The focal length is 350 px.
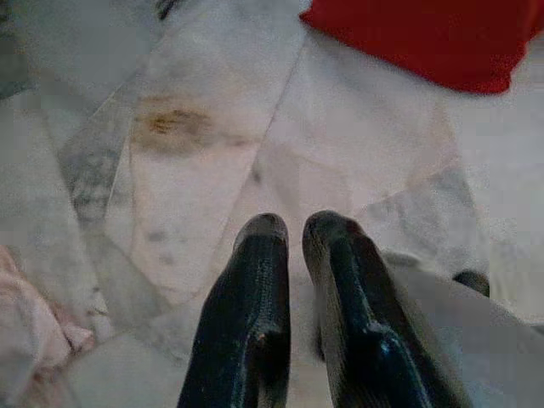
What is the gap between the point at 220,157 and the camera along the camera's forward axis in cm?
64.7

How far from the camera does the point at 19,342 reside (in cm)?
59.5

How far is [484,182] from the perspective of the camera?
60.7 cm

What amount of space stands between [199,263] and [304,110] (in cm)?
34.5

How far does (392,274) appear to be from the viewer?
0.226 ft

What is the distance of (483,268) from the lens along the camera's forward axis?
1.967 ft

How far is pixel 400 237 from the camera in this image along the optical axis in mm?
614

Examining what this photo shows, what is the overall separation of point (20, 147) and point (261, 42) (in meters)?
0.52

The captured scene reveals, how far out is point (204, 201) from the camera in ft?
2.12

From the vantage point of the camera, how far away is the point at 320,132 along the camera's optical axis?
0.63m

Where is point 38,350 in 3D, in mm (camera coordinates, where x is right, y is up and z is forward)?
(-405, -256, 590)

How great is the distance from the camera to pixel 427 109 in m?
0.62

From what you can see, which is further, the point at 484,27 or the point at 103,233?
the point at 103,233

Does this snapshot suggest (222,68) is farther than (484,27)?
Yes

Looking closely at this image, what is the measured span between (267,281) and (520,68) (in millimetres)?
751

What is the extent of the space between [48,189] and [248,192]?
1.282 ft

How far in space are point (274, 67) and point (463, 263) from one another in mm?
495

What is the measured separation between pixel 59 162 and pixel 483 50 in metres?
0.77

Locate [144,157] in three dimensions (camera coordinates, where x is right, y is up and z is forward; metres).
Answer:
(-0.246, 0.086, 0.657)

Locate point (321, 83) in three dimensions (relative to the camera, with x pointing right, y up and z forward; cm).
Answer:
(8.9, 22.1, 63.8)

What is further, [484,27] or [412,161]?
[412,161]
